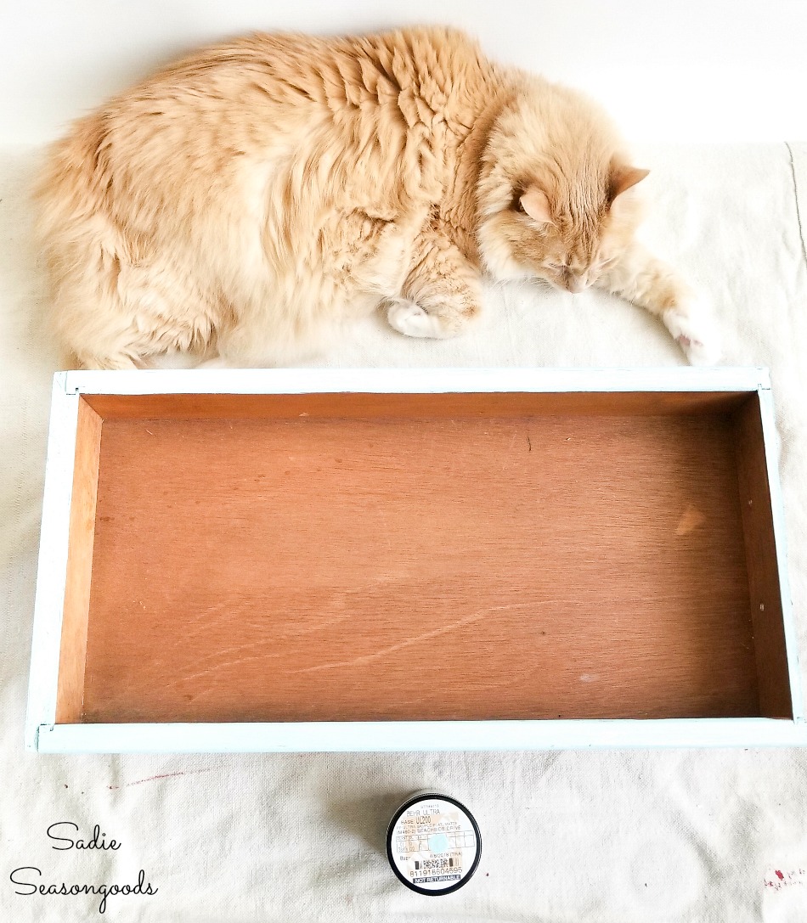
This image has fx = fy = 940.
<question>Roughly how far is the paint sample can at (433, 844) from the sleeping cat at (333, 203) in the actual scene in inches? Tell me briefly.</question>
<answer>From the paint sample can at (433, 844) to the sleeping cat at (333, 203) it is 19.2 in.</answer>
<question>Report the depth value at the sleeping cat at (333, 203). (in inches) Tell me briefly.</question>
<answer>Along the camera's viewing axis, the sleeping cat at (333, 203) is 28.3 in out.</answer>
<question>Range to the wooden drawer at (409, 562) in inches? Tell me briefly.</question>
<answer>Seen from the camera, the wooden drawer at (409, 562) lies at a depth of 25.8 in.</answer>
